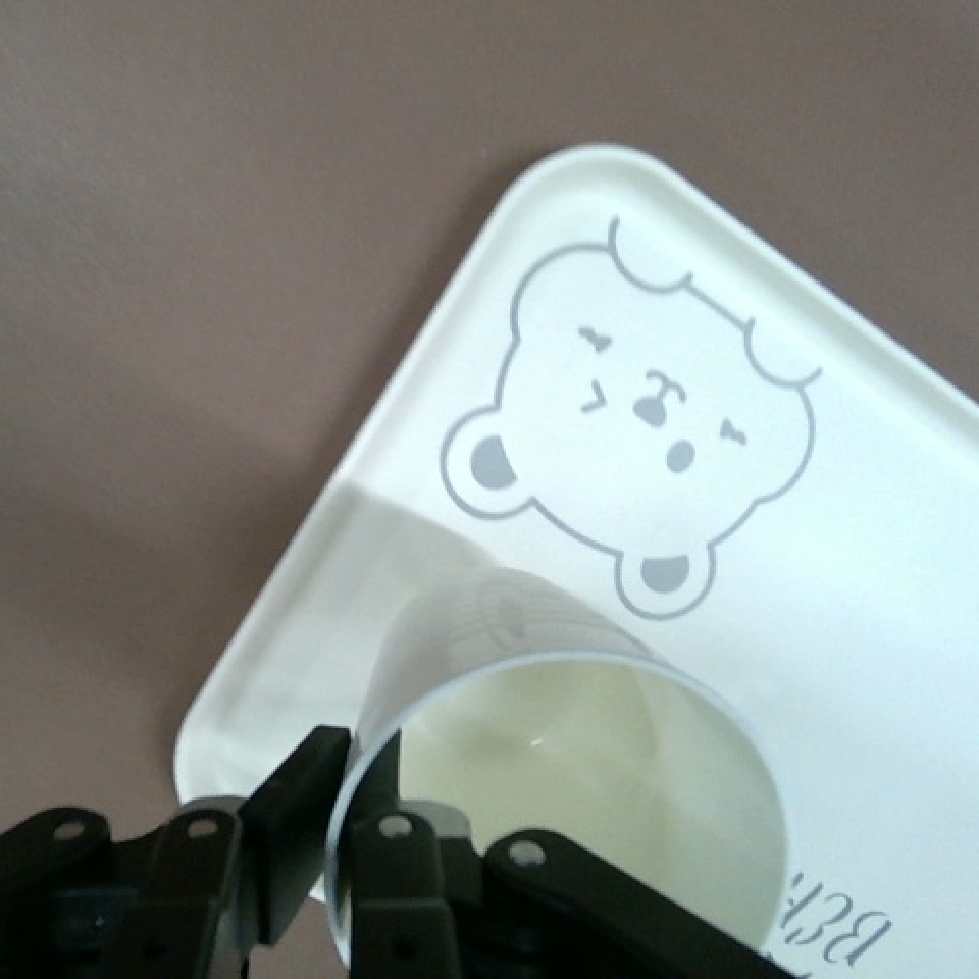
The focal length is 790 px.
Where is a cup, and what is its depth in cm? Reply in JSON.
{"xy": [535, 714], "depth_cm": 21.3}
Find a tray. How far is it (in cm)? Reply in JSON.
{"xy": [635, 413], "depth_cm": 22.1}
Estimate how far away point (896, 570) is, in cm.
24.0
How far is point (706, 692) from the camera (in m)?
0.134
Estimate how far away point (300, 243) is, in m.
0.207
